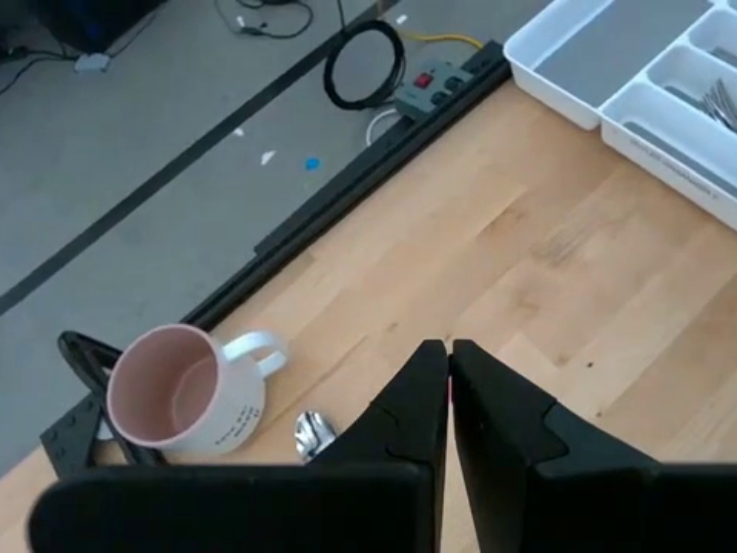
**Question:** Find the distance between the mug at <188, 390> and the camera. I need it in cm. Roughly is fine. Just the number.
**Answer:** 46

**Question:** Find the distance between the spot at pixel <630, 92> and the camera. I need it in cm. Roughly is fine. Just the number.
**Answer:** 45

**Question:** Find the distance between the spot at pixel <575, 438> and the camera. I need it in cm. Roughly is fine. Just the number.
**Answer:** 6

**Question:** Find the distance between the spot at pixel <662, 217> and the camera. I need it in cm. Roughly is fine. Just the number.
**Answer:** 44

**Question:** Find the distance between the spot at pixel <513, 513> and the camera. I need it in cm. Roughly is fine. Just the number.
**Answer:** 6

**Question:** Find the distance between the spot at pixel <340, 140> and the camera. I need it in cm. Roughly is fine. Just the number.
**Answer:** 164

